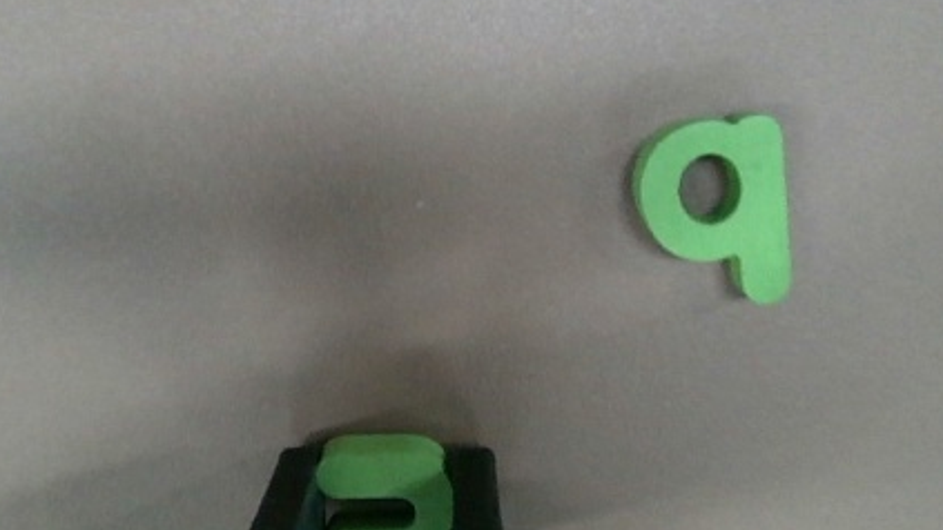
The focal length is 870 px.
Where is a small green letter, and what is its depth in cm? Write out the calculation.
Pixel: (747, 232)
Edges: (642, 216), (784, 207)
Span in the image = sqrt((784 - 642)**2 + (216 - 207)**2) = 142 px
Actual span ~ 2.4 cm
Distance = focal length * actual span / span in the image = 870 * 2.4 / 142 = 14.7 cm
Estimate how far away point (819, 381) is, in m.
0.156
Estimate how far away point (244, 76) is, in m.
0.146
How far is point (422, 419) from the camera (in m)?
0.157
